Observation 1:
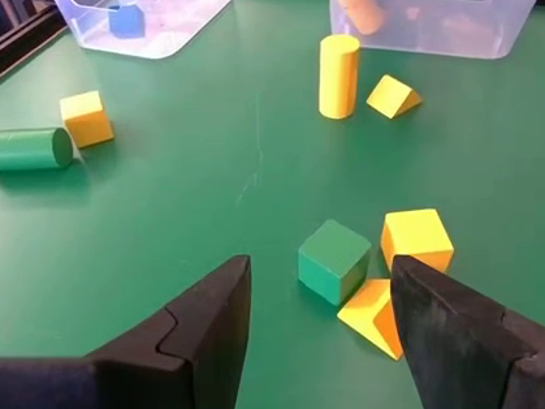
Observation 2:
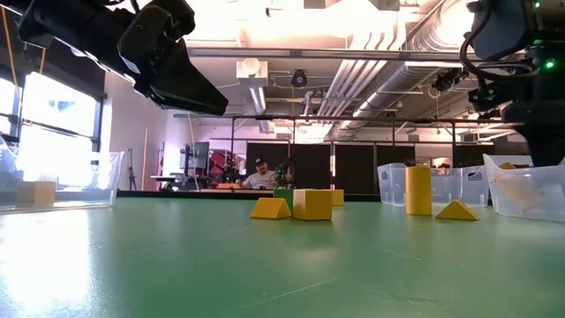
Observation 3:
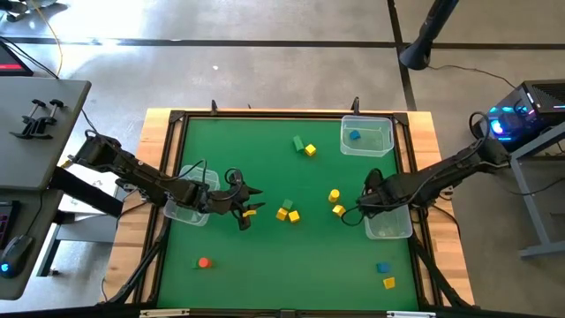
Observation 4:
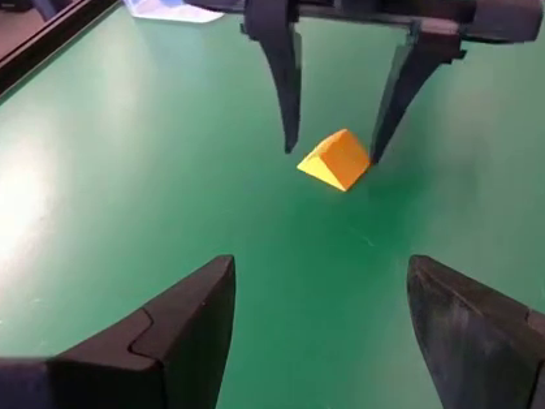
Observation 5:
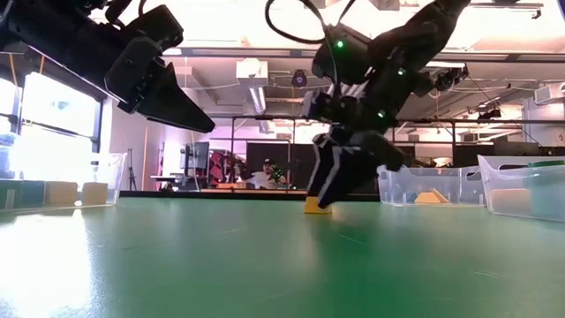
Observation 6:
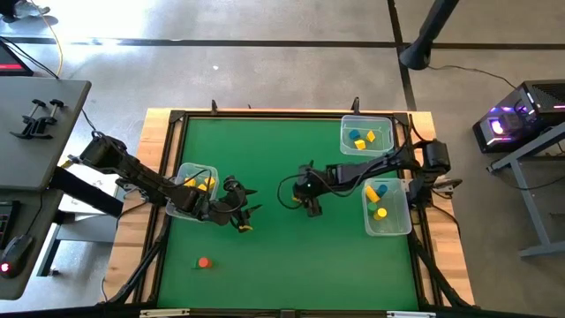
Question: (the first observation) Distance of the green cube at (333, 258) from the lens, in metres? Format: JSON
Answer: {"estimate_m": 0.223}

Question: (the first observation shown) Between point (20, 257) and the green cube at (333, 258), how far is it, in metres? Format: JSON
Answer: {"estimate_m": 0.206}

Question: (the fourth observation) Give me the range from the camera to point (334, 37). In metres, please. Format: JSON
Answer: {"estimate_m": 0.381}

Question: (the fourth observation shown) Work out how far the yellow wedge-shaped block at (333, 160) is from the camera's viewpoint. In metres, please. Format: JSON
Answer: {"estimate_m": 0.249}

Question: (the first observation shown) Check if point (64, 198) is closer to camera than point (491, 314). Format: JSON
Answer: {"estimate": false}

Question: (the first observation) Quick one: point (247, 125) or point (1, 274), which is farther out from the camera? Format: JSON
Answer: {"estimate": "point (247, 125)"}

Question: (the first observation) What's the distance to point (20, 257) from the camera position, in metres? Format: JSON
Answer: {"estimate_m": 0.280}

